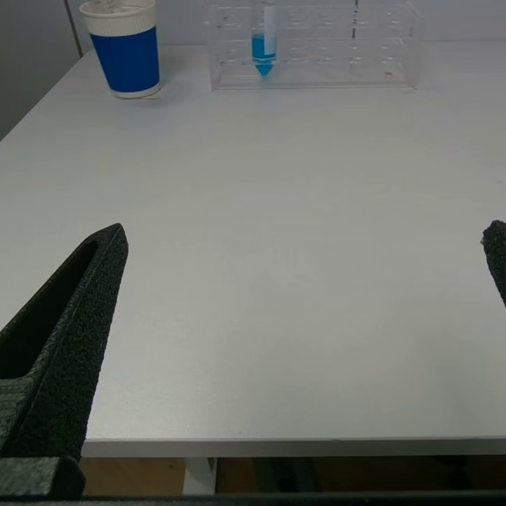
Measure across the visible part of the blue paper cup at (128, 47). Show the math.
True size ≈ 6.6 cm
Edge pixels: (95, 50), (157, 46)
Apparent size = √((157 - 95)² + (50 - 46)²) = 62 px
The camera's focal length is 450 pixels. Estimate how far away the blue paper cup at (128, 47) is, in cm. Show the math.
Distance from the camera = focal length × true size / apparent size = 450 × 6.6 / 62 = 47.9 cm
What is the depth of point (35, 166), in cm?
41.3
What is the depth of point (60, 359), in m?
0.082
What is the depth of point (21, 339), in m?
0.083
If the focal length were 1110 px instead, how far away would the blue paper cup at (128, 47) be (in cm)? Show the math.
Distance from the camera = focal length × true size / apparent size = 1110 × 6.6 / 62 = 118.2 cm
